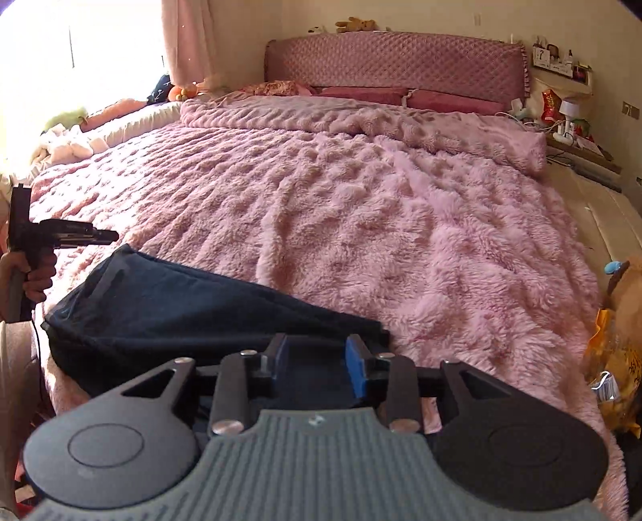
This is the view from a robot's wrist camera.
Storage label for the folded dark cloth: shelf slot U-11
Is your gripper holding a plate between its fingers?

No, there is no plate between the gripper's fingers.

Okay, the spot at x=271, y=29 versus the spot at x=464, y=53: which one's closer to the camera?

The spot at x=464, y=53 is nearer the lens.

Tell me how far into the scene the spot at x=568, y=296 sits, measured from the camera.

10.2in or so.

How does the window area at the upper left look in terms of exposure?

It is overexposed and washed out to white by bright light.

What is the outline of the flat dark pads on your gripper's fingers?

Round, like discs

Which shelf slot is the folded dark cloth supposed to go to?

The folded dark cloth should go to shelf slot U-11.

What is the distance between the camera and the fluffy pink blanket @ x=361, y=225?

Looks like 16.7in.

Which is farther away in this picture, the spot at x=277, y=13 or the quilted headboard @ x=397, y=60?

Farther: the spot at x=277, y=13

